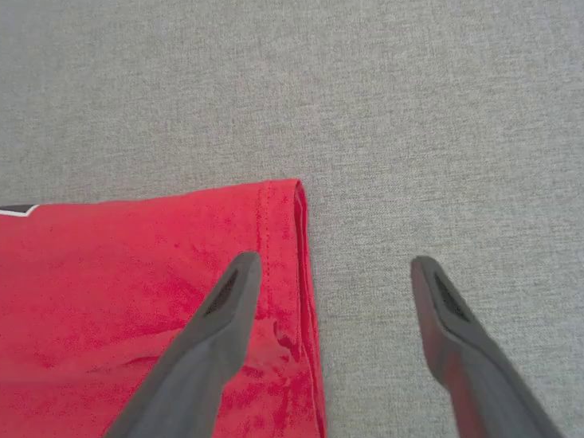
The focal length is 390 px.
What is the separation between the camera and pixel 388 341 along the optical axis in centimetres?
17.1

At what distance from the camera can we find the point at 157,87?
0.732ft

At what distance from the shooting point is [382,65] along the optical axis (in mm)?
196

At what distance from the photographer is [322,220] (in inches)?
7.34

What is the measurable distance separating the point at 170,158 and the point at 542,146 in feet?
0.598

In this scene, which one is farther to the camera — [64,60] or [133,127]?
[64,60]

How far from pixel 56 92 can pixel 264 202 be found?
155 millimetres

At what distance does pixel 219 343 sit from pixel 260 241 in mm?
97

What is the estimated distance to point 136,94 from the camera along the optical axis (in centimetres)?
22.5

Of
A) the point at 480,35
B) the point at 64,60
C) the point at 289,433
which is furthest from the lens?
the point at 64,60

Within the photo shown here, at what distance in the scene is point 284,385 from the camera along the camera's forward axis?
17.2 cm

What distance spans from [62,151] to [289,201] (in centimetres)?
14.1

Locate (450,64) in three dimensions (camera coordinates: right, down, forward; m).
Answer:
(0.078, -0.076, 0.188)

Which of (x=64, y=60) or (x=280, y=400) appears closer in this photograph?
(x=280, y=400)

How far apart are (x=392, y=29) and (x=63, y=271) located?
0.207 metres

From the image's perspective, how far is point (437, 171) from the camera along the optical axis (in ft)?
0.586

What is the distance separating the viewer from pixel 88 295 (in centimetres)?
20.0

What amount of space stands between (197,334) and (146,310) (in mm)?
124

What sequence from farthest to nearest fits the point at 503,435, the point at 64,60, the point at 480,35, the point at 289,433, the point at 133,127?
1. the point at 64,60
2. the point at 133,127
3. the point at 480,35
4. the point at 289,433
5. the point at 503,435

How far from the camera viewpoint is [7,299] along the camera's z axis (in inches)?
8.24

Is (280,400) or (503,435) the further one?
(280,400)

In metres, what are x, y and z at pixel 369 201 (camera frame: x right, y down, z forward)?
(0.037, -0.008, 0.183)

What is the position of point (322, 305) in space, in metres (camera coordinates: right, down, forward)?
(0.014, 0.040, 0.179)
